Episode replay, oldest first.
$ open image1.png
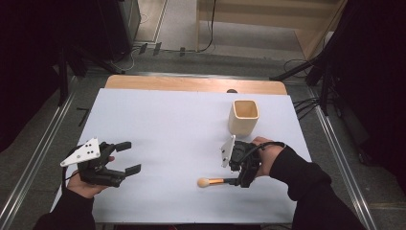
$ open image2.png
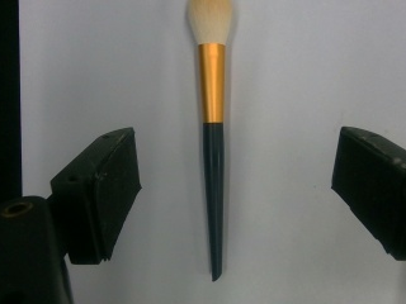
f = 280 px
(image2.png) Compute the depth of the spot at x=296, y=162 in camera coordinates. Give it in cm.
17.9
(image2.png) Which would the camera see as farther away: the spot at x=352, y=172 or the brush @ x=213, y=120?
brush @ x=213, y=120
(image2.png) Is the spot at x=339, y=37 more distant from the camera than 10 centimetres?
Yes
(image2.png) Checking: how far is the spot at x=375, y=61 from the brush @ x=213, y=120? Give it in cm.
11.3
